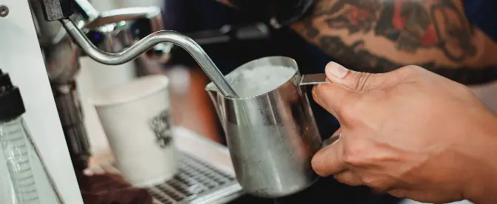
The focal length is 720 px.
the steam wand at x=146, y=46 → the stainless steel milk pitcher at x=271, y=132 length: 10 cm
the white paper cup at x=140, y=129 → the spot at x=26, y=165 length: 16 cm
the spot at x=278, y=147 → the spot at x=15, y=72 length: 19 cm
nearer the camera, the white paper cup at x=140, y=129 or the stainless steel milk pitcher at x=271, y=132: the stainless steel milk pitcher
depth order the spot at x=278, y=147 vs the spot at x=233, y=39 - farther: the spot at x=233, y=39
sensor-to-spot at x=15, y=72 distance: 48 cm
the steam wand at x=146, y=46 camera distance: 49 cm
